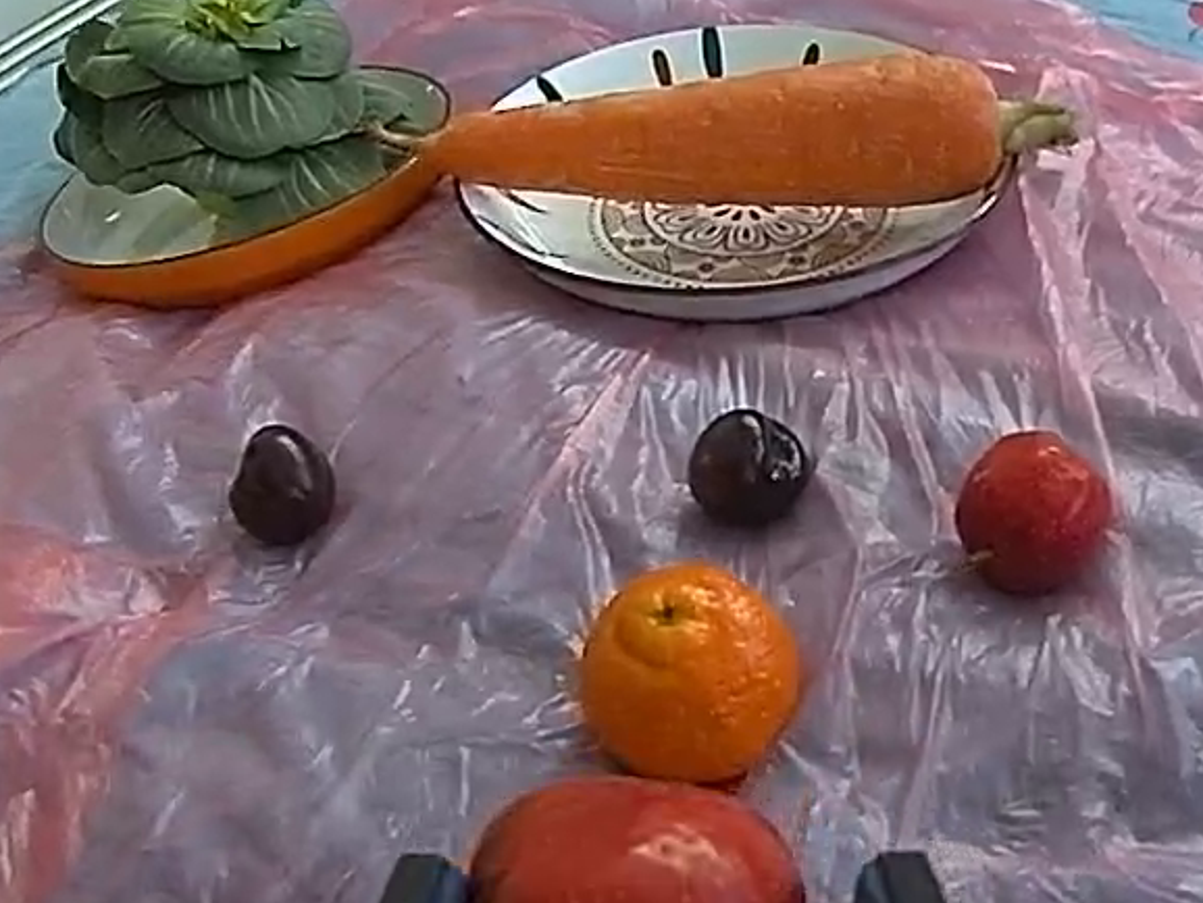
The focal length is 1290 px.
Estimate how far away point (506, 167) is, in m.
0.403
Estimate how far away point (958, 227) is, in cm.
37.6
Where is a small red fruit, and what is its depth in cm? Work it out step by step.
Location: (1035, 506)
Edges: (983, 573), (1079, 455)
Apparent size = sqrt((1079 - 983)^2 + (573 - 455)^2) = 152 px
True size ≈ 3.4 cm
Depth = focal length * true size / apparent size = 1290 * 3.4 / 152 = 28.9 cm
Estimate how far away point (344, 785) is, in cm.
26.4
